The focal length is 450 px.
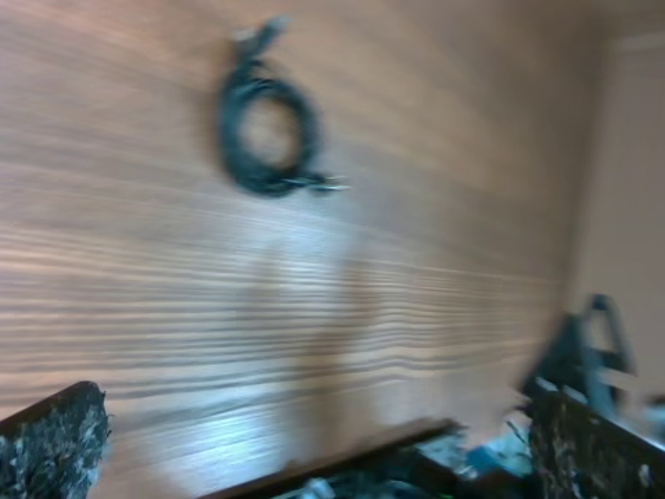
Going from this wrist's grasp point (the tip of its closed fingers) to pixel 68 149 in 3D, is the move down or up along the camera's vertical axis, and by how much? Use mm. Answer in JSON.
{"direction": "up", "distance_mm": 99}

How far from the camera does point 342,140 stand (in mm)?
446

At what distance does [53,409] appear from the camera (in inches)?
3.03

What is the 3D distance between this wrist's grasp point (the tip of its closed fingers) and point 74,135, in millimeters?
275

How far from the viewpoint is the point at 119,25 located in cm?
29.7

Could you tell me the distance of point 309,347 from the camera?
0.451 m

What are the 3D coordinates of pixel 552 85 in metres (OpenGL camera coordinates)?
(0.364, 0.272, -0.746)

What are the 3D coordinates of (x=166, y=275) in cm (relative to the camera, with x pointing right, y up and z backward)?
(-12.7, -2.0, -34.1)

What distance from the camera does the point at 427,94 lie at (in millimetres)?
528

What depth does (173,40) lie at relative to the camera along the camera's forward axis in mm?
322

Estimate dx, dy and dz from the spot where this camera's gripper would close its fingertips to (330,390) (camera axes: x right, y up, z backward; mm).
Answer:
(0, -116, -385)

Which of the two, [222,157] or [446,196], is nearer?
[222,157]

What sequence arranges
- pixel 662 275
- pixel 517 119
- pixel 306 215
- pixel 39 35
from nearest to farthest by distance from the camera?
pixel 39 35 < pixel 306 215 < pixel 517 119 < pixel 662 275

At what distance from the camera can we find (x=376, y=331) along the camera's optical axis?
0.518 m

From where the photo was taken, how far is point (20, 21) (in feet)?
0.853

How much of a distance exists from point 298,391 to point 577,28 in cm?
77.7

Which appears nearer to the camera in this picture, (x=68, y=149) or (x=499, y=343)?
(x=68, y=149)

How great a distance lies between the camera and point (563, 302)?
0.902 meters

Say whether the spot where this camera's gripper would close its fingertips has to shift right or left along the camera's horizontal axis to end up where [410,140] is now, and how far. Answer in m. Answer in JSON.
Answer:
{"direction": "right", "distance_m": 0.092}

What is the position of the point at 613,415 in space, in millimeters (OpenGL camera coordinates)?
(222, -131, -356)

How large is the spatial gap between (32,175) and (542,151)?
729 millimetres

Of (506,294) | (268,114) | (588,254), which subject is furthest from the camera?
(588,254)

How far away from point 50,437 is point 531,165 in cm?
77.2

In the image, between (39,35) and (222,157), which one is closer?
(39,35)

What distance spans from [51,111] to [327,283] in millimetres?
276

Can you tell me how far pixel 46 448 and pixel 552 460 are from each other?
0.306ft

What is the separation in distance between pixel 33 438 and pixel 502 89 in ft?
2.265
